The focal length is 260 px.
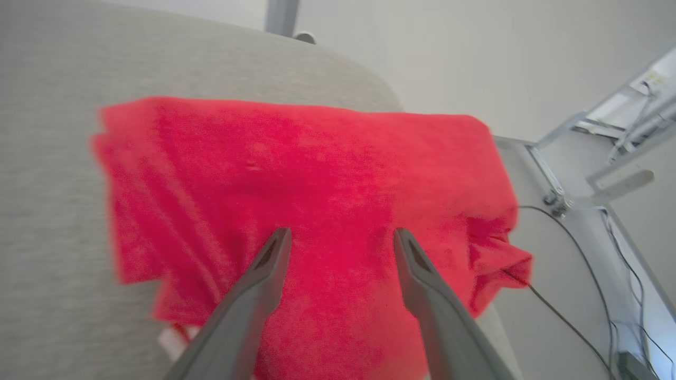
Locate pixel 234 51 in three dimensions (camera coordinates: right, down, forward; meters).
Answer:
(-0.085, -0.132, 0.214)

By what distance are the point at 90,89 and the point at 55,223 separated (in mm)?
89

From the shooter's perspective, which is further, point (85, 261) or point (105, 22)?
point (105, 22)

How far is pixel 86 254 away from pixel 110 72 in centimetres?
12.4

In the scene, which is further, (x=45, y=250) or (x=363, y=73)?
(x=363, y=73)

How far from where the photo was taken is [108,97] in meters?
0.144

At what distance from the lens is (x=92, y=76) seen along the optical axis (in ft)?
0.490

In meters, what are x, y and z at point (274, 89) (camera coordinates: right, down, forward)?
(-0.049, -0.094, 0.201)

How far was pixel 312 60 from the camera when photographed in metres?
0.254

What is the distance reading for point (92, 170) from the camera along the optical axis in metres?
0.119

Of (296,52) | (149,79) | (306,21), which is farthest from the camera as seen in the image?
(306,21)

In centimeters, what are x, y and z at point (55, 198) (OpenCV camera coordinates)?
(-12.1, -0.5, 10.7)

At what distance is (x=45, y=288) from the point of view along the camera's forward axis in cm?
9.1

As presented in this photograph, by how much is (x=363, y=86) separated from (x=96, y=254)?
0.248m

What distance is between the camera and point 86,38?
0.168 metres

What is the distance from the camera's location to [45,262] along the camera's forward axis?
3.74 inches

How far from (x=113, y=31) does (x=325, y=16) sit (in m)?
0.334

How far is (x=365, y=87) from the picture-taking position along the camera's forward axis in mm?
262

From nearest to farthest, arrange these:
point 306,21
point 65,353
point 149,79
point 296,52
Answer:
1. point 65,353
2. point 149,79
3. point 296,52
4. point 306,21

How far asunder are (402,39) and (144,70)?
0.452 meters

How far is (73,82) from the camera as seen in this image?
14.3 centimetres
